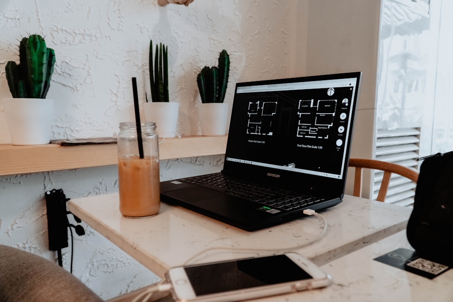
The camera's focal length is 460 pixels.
Query: What width must the gripper clear to close on the glass mason jar located at (138, 171)?
A: 11.4 cm
B: 20.3 cm
C: 6.5 cm
D: 35.9 cm
Result: C: 6.5 cm
Query: I'd like the distance from the camera to the black laptop located at (277, 153).
A: 91.5 cm
B: 135.8 cm
C: 41.6 cm
D: 61.7 cm
Result: A: 91.5 cm
Query: how long is the glass mason jar located at (138, 171) actually, not in the image
A: 6.9 cm
B: 15.1 cm
Result: B: 15.1 cm
Query: Judging by the image, how wide do you think the black straw located at (137, 117) is, in centimetres?
Result: 0.6 cm.
Query: The length of the black laptop located at (277, 153) is what?
A: 38.7 cm
B: 137.2 cm
C: 72.9 cm
Result: A: 38.7 cm
Query: Give the depth of the qr code card located at (427, 266) relative to the camera.
A: 57.3 cm
B: 14.1 cm
C: 35.9 cm
D: 22.5 cm
Result: A: 57.3 cm
Query: What is the depth value of the laptop keyboard located at (253, 192)?
A: 177.8 cm
B: 40.1 cm
C: 84.4 cm
Result: C: 84.4 cm
